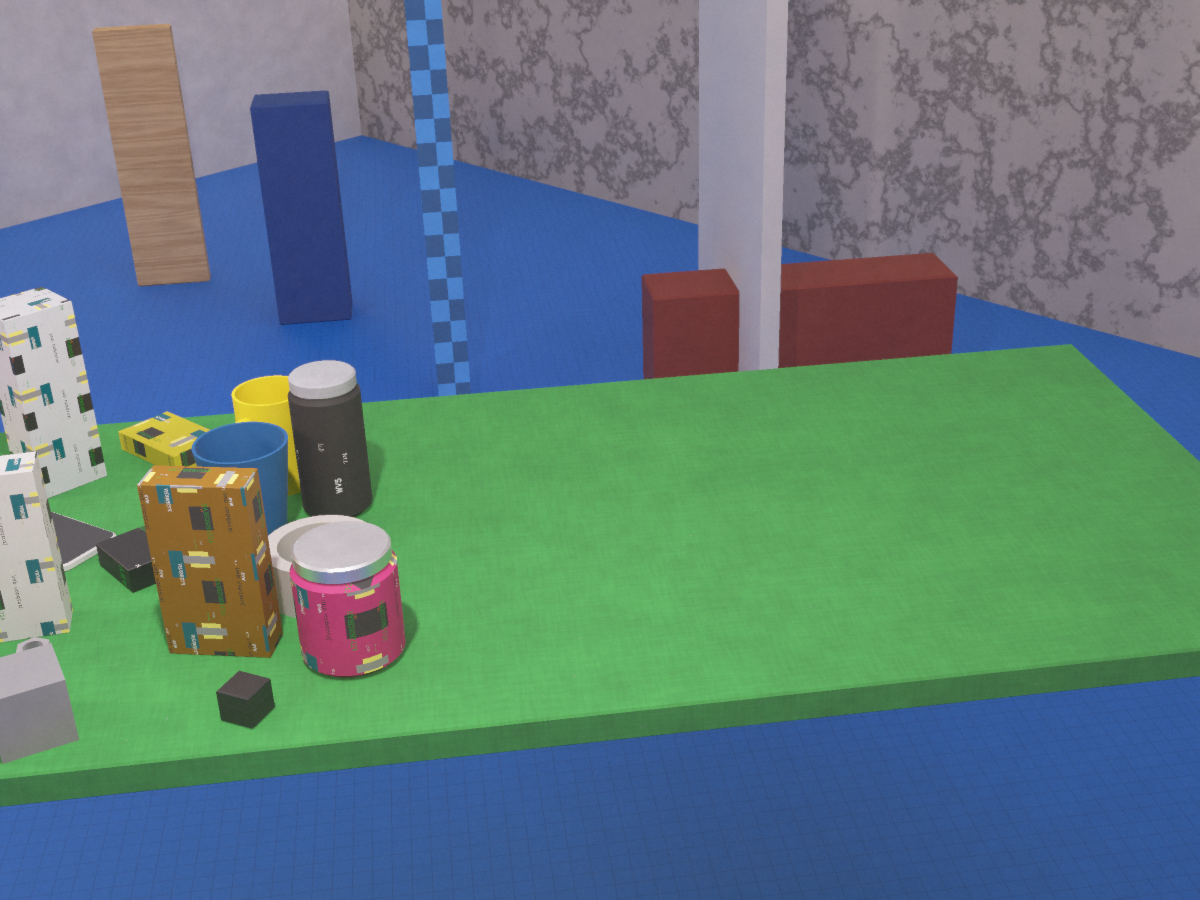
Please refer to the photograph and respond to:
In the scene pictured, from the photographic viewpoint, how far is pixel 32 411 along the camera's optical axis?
147.9 cm

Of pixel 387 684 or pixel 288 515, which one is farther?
pixel 288 515

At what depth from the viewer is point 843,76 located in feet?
12.084

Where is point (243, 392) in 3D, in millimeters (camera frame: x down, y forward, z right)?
(-59, 1513, -366)

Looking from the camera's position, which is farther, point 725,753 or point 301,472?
point 725,753

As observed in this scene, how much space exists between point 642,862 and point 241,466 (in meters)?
0.850

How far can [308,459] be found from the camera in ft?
4.687

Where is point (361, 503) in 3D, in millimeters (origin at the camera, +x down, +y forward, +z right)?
(53, 1462, -237)

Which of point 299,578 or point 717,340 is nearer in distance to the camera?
point 299,578

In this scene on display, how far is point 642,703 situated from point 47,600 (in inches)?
20.78

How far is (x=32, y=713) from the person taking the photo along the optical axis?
44.57 inches

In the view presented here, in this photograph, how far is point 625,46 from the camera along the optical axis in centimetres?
416.8

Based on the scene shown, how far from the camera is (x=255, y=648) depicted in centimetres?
125.0

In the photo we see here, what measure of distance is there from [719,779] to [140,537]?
3.160 ft

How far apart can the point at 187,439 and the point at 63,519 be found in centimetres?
17.0

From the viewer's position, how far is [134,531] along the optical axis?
1.404m

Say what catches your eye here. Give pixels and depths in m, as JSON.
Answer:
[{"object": "box", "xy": [47, 390], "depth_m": 1.484}, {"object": "block", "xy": [245, 699], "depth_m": 1.153}]

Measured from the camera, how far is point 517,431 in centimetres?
163.0
